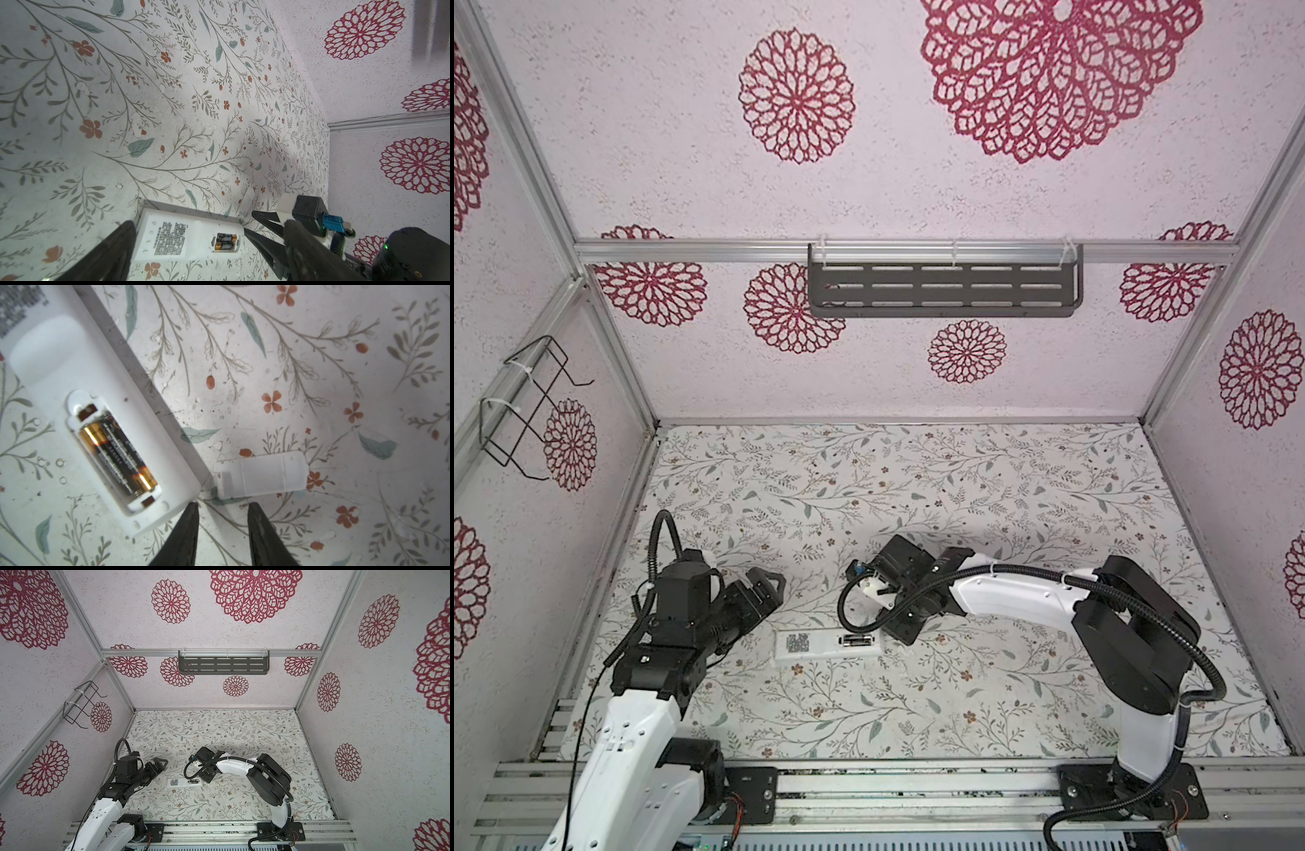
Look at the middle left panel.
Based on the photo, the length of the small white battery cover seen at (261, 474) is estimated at 0.07m.
